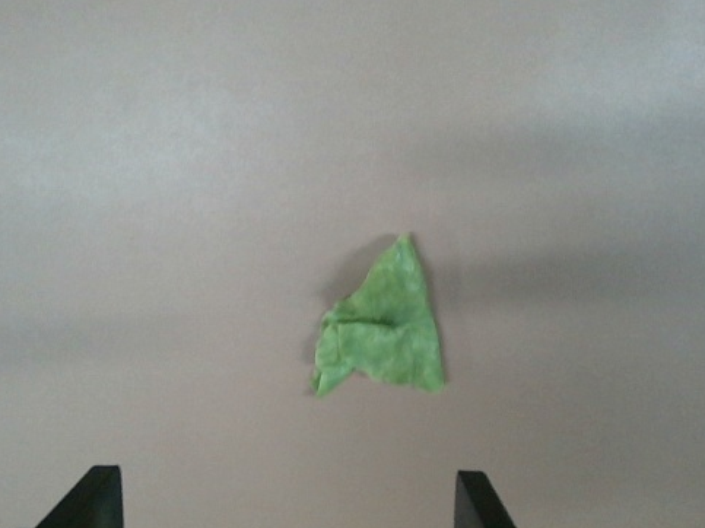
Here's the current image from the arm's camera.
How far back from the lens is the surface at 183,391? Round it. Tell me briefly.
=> Looks like 17 inches.
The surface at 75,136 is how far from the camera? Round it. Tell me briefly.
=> Roughly 15 inches.
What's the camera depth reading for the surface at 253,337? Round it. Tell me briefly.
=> Roughly 17 inches from the viewpoint.
